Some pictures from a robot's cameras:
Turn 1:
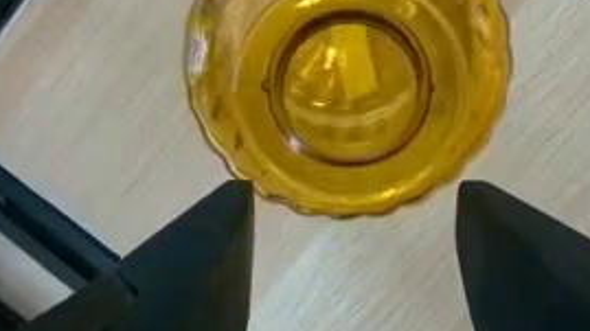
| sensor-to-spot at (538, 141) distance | 0.204 m |
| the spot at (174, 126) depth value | 0.209 m |
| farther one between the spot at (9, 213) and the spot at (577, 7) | the spot at (9, 213) |
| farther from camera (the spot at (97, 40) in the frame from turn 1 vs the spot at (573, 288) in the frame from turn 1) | the spot at (97, 40) in the frame from turn 1 |
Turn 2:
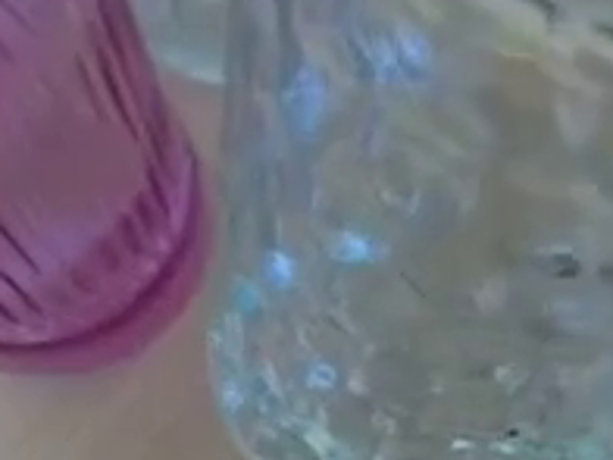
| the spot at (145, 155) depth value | 0.182 m |
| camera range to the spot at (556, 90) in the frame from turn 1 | 0.199 m |
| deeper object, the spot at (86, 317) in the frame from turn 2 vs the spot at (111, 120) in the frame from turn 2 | the spot at (86, 317) in the frame from turn 2 |
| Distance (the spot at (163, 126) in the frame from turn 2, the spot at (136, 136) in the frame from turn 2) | 0.012 m |
